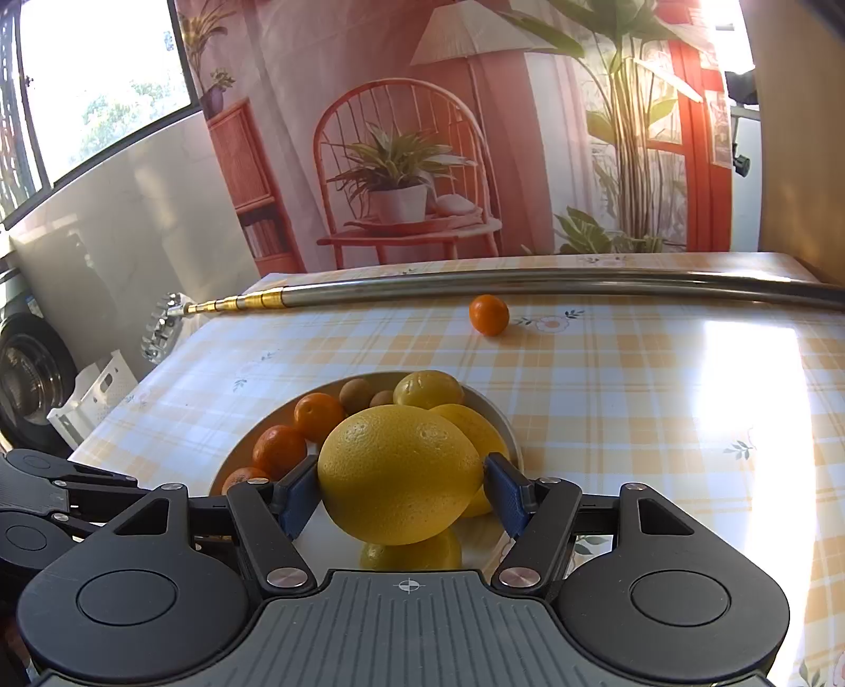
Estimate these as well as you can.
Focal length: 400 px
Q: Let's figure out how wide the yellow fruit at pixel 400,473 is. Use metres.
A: 0.049 metres.
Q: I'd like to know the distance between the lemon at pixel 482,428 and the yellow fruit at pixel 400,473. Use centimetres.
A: 9.0 centimetres.
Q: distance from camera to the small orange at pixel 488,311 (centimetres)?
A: 34.5 centimetres.
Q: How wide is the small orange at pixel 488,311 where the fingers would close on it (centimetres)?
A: 3.9 centimetres.
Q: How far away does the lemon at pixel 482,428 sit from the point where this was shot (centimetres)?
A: 19.5 centimetres.
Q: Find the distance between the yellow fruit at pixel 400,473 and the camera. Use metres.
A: 0.114 metres.
